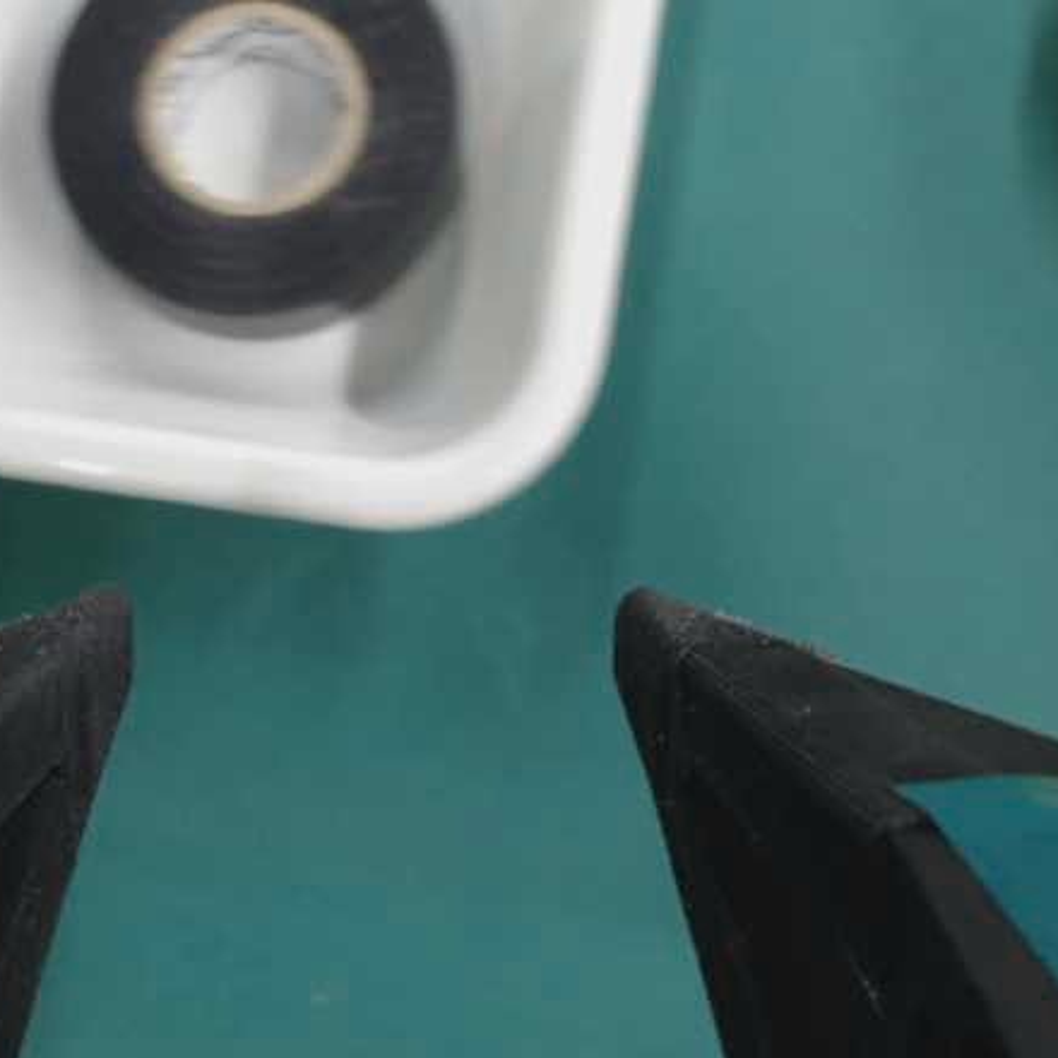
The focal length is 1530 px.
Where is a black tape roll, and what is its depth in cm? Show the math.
Pixel: (340, 246)
Edges: (56, 157), (453, 157)
Size in the image = 453 - 56 = 397 px
Actual size ≈ 6.7 cm
Depth = focal length × actual size / size in the image = 1530 × 6.7 / 397 = 25.8 cm
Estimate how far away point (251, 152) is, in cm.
27.5
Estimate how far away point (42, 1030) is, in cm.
26.4
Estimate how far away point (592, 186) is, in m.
0.231
